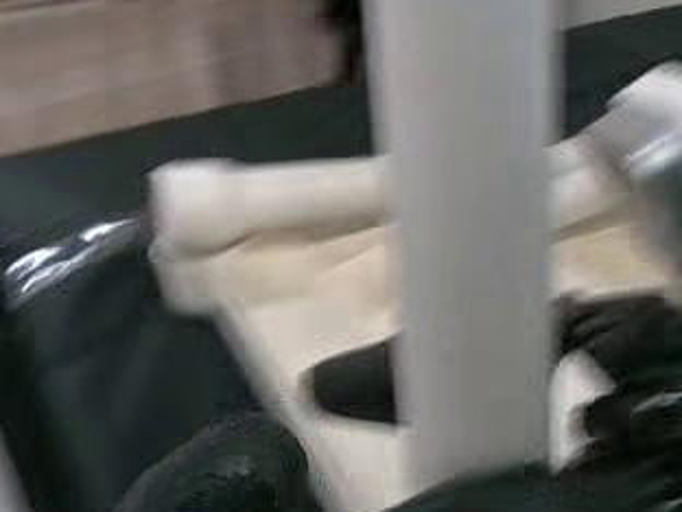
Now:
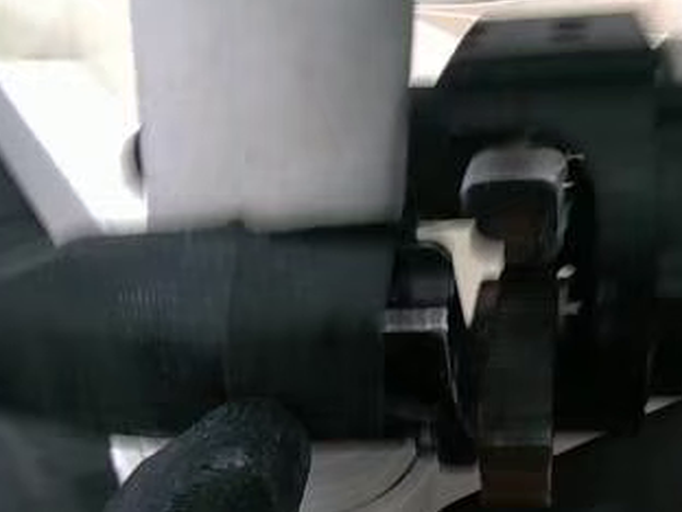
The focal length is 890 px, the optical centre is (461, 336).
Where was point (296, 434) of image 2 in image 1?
on the gripper
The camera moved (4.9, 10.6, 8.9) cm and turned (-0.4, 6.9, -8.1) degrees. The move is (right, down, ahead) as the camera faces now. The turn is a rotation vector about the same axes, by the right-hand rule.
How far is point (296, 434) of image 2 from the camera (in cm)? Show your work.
Same point in image 1: it moves with the camera, so can't triangulate
Depth by eye ≈ 9.4 cm
